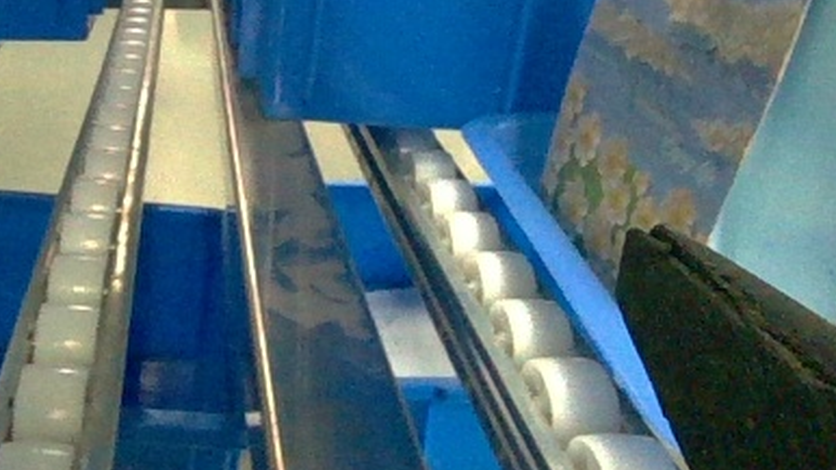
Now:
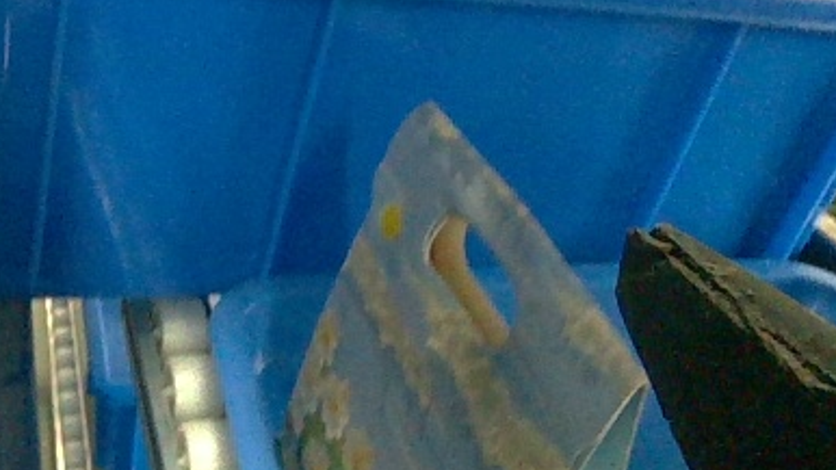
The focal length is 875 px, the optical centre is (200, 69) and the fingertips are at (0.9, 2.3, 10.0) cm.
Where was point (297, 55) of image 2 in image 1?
out of view
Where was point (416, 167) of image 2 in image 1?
out of view
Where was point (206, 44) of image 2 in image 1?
out of view
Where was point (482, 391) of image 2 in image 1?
[722, 16]
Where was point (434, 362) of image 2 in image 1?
[677, 31]
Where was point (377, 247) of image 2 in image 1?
out of view
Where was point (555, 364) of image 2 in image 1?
out of view
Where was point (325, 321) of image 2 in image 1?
[573, 82]
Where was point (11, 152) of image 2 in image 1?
out of view
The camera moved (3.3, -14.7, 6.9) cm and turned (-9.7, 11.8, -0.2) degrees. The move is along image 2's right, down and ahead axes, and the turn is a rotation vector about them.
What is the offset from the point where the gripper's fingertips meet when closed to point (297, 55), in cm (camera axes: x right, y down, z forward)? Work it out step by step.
Same point in image 1: out of view, so can't triangulate
Depth by eye ~ 32.6 cm
Right of the camera = (x - centre x) * depth / focal length = (297 - 200) * 32.6 / 875 = 3.6 cm
Down from the camera = (y - centre y) * depth / focal length = (55 - 69) * 32.6 / 875 = -0.5 cm
From the fingertips = (right, down, depth) - fingertips = (3.6, -0.5, 32.6) - (0.9, 2.3, 10.0) = (2.7, -2.8, 22.6) cm
Between the fingers? no
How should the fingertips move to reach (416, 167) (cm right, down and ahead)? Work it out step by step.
Same point in image 1: out of view, so can't triangulate
Depth by eye ~ 26.7 cm
Right of the camera = (x - centre x) * depth / focal length = (416 - 200) * 26.7 / 875 = 6.6 cm
Down from the camera = (y - centre y) * depth / focal length = (167 - 69) * 26.7 / 875 = 3.0 cm
From the fingertips = (right, down, depth) - fingertips = (6.6, 3.0, 26.7) - (0.9, 2.3, 10.0) = (5.7, 0.7, 16.7) cm
Between the fingers? no
